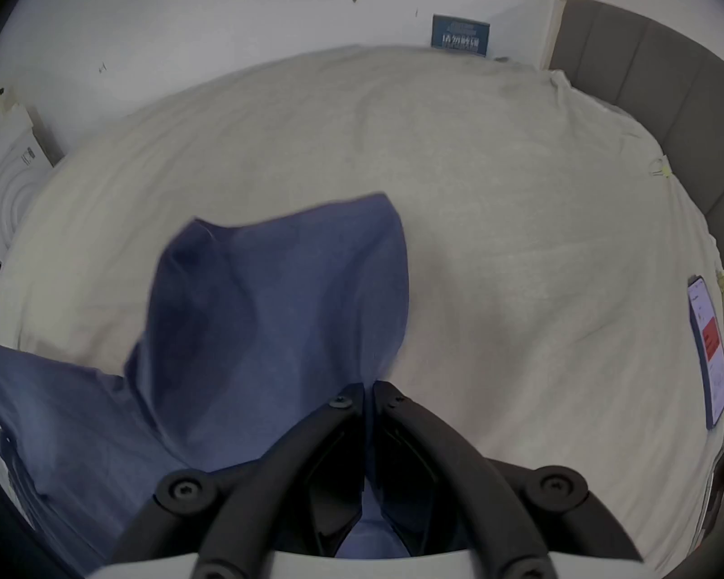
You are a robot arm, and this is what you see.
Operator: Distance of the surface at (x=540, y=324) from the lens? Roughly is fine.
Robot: around 0.13 meters
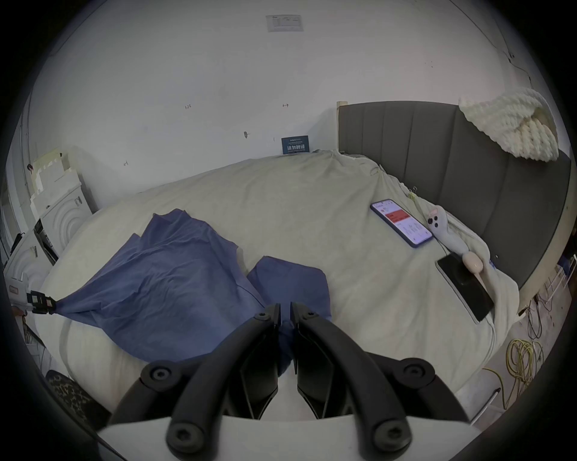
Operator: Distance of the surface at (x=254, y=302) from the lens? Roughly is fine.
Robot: around 0.22 meters
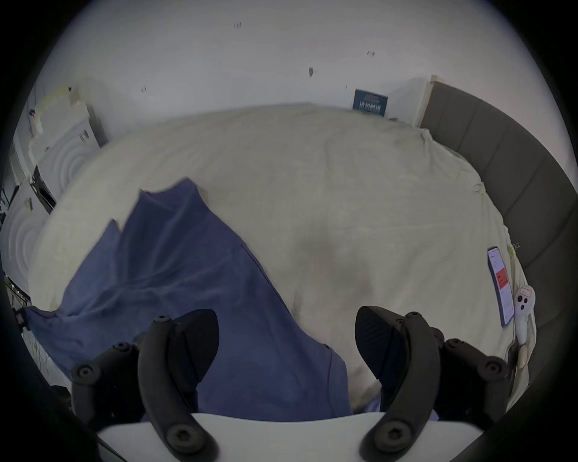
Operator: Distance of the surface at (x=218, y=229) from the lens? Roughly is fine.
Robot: around 0.21 meters
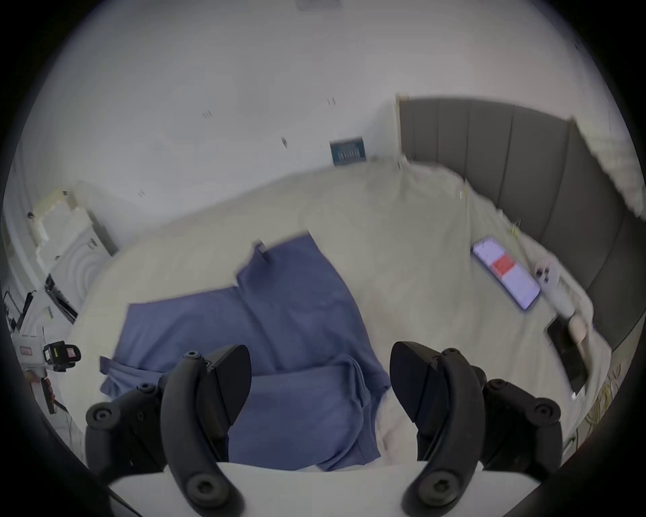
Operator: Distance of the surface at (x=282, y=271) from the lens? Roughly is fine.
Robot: around 0.35 meters
